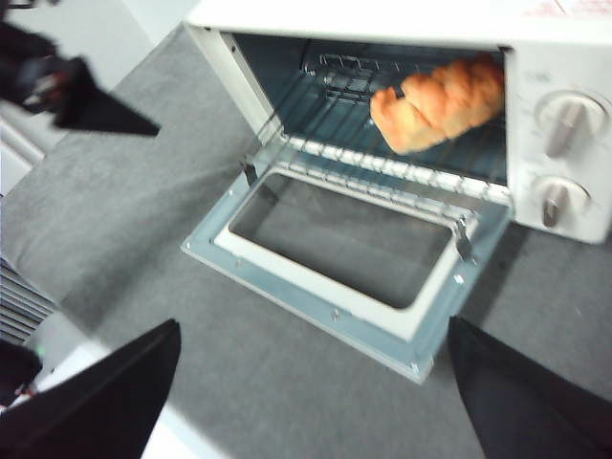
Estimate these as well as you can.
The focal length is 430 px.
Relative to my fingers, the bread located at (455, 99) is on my right.
